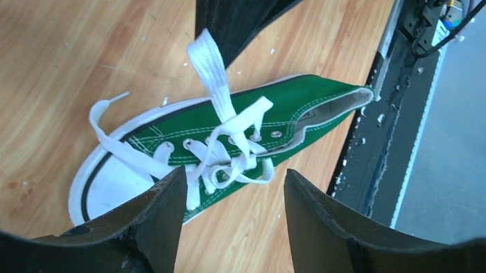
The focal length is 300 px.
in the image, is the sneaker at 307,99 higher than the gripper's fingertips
Yes.
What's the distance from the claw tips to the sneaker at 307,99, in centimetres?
Roughly 15 centimetres.
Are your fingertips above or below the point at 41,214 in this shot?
Above.
